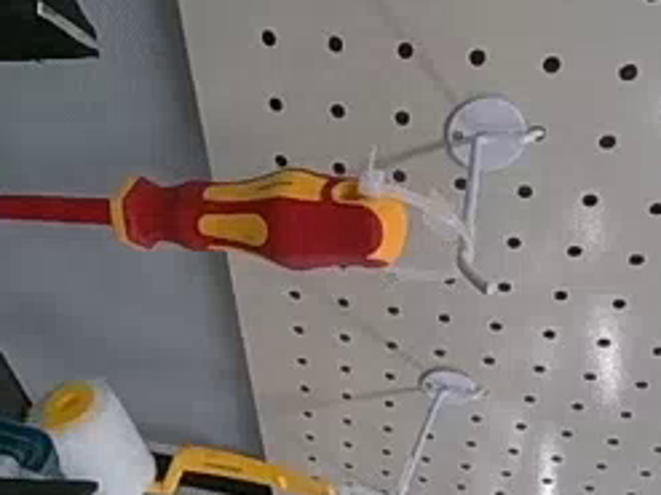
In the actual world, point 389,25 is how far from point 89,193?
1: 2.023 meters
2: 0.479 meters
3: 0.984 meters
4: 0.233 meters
4: 0.233 meters
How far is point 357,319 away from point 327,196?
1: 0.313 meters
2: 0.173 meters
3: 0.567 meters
2: 0.173 meters
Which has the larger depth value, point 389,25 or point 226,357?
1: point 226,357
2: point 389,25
1: point 226,357
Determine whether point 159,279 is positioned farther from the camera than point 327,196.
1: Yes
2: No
1: Yes
